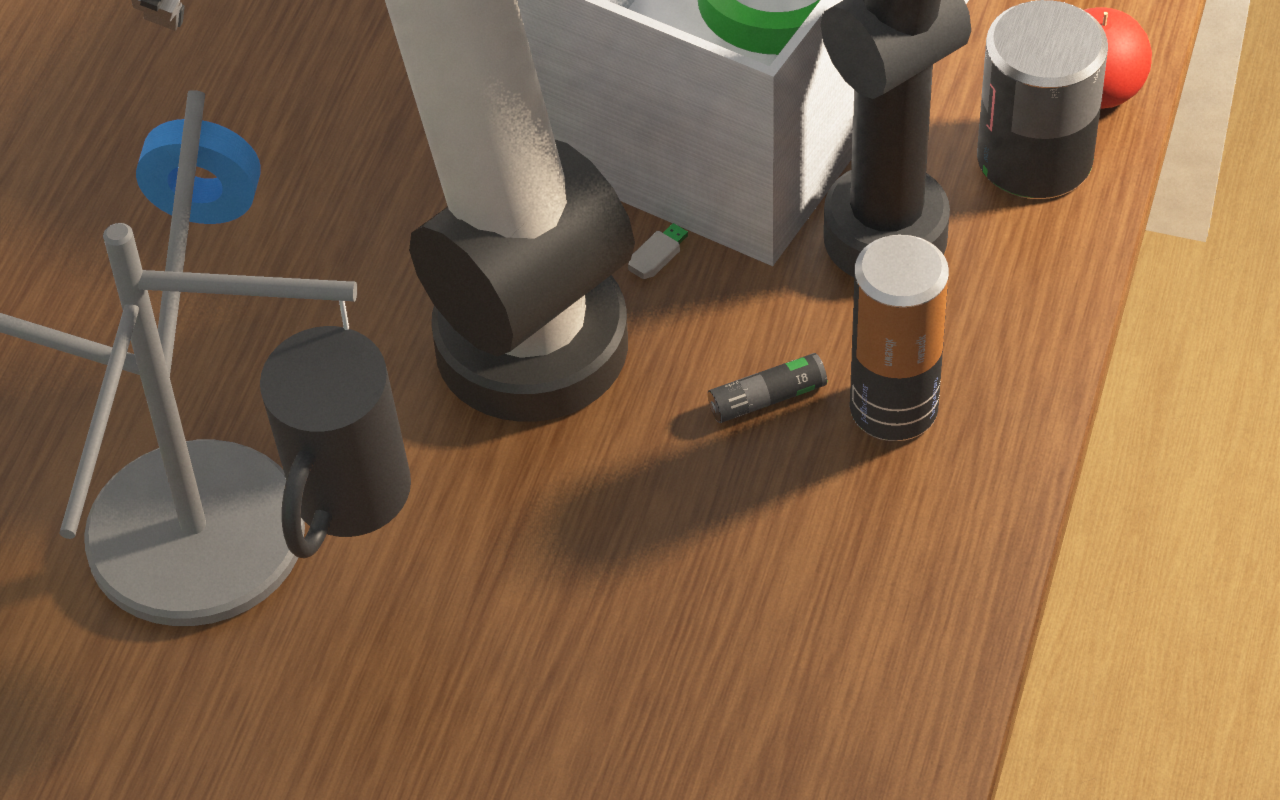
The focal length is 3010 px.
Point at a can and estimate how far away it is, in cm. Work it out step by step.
Position in the image: (1041, 98)
Edges: (982, 94), (1100, 104)
Span in the image = √((1100 − 982)² + (104 − 94)²) = 118 px
Real span ≈ 7.3 cm
Depth = focal length × real span ÷ span in the image = 3010 × 7.3 ÷ 118 = 186.2 cm
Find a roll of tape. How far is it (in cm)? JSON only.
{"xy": [211, 156], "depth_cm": 169.0}
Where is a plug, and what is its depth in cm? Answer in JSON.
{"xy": [657, 251], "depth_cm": 187.5}
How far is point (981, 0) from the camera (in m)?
2.012
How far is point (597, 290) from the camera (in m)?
1.823
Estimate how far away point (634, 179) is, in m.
1.888
